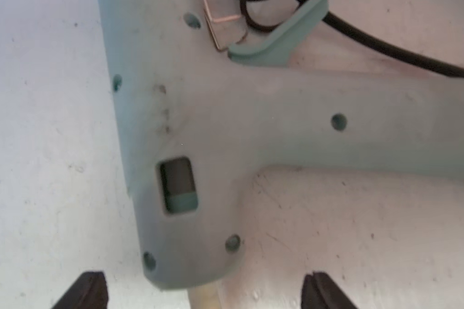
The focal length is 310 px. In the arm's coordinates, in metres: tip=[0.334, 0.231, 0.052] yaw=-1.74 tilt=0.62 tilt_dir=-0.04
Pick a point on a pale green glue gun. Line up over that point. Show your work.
Pale green glue gun: at (148, 56)
Spot straight below the gripper: (214, 281)
Gap right in the image ≈ -0.023 m
Gap up in the image ≈ 0.072 m
Image right, in the arm's axes = (cos(yaw), sin(yaw)) = (cos(-1.74), sin(-1.74)) = (-0.168, -0.986)
Image up, in the arm's axes = (-sin(yaw), cos(yaw)) = (0.986, -0.168)
Move = gap right × image right + gap up × image up = -0.023 × (-0.168, -0.986) + 0.072 × (0.986, -0.168) = (0.075, 0.011) m
New position = tip + move = (0.334, 0.231) + (0.075, 0.011) = (0.409, 0.242) m
Distance to move = √(0.075² + 0.011²) = 0.076 m
Lined up before the move (within 0.02 m)? 0.076 ≥ 0.02, so no
